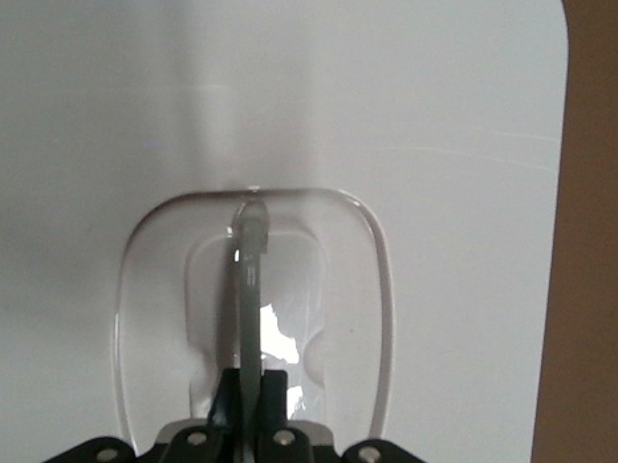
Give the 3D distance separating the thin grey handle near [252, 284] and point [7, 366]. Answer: 8.4 cm
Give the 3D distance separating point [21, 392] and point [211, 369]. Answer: 6.3 cm
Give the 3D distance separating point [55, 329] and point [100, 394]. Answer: 2.8 cm
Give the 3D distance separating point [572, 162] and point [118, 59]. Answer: 33.6 cm
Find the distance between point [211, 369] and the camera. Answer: 17.9 cm
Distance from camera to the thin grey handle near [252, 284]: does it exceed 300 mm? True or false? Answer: false
